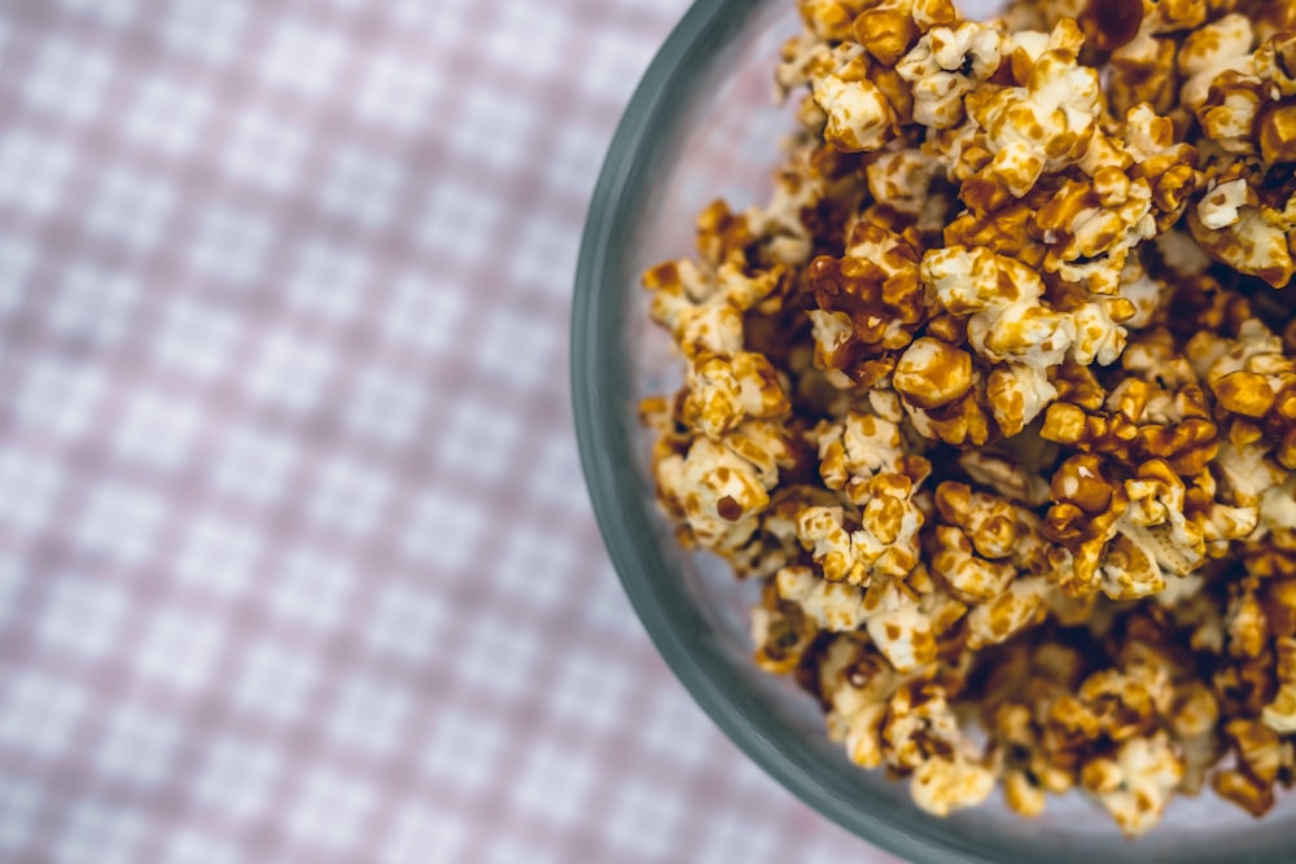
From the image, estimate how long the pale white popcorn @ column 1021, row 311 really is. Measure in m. Roughly 0.035 m at its longest.
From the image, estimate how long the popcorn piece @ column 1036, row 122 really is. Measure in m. Roughly 0.034 m at its longest.
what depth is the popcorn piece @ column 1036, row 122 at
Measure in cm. 31.1 cm from the camera.
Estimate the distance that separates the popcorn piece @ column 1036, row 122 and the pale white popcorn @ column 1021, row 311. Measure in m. Close to 0.031 m.
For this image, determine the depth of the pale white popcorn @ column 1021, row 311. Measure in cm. Depth: 31.2 cm.
